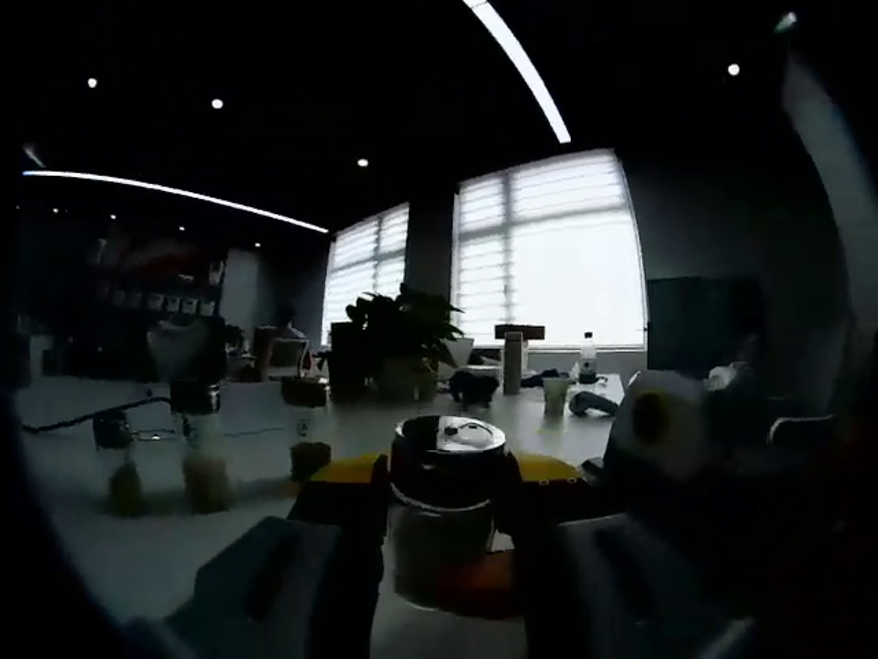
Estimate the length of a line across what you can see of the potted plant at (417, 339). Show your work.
True span ≈ 30.3 cm
Edges: (366, 357), (455, 327)
Span in pixels = √((455 - 366)² + (357 - 327)²) = 94 px
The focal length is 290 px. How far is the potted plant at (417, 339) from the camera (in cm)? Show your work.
Distance from the camera = focal length · true span / span in pixels = 290 · 30.3 / 94 = 93.5 cm
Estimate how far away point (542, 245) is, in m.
2.294
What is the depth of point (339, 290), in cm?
389.2
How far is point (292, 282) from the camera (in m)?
4.710
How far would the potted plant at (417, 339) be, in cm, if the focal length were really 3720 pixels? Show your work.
Distance from the camera = focal length · true span / span in pixels = 3720 · 30.3 / 94 = 1199.1 cm
